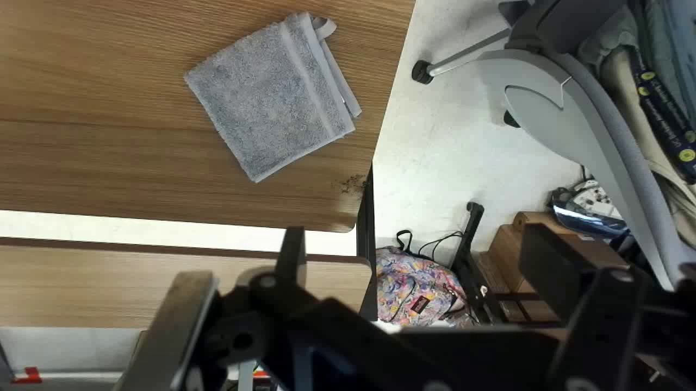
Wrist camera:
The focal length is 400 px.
the spot at x=372, y=355 depth from viewpoint (mm): 79
distance camera to the spot at x=666, y=222 (mm): 598
the spot at x=664, y=67 depth (from camera) (mm): 564
the spot at x=156, y=352-to-spot at x=633, y=77 depth gap (mm): 507
distance from the spot at x=666, y=222 to the spot at x=633, y=77 (mm): 222
